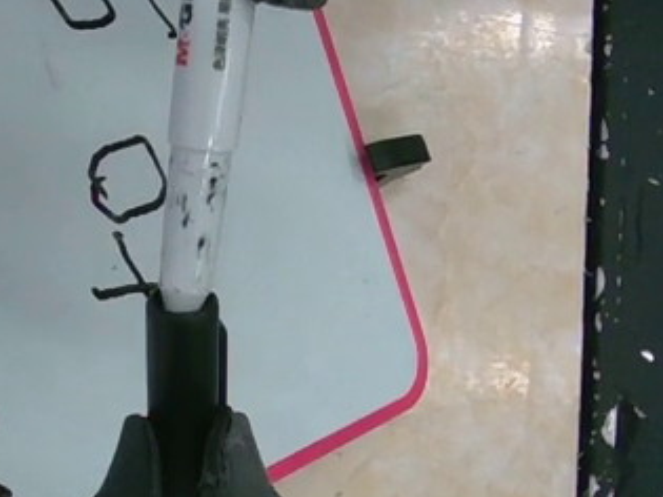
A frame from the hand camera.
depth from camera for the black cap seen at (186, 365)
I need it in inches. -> 5.2 in.
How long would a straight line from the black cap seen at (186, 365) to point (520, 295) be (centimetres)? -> 31.6 cm.
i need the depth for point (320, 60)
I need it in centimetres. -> 39.3 cm.
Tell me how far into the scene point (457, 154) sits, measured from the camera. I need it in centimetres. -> 43.1 cm.
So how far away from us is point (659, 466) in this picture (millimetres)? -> 428 mm.
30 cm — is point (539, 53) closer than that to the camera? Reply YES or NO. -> NO.
